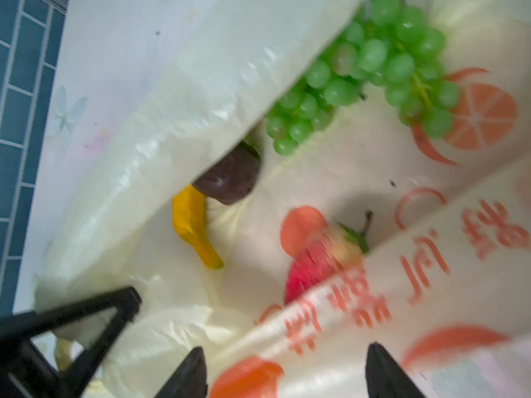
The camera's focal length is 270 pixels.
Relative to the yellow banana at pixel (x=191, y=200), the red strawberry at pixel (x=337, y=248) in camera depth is closer.
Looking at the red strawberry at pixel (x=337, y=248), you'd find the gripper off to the left in this shot.
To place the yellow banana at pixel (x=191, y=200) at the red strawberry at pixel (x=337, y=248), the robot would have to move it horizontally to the right in the image.
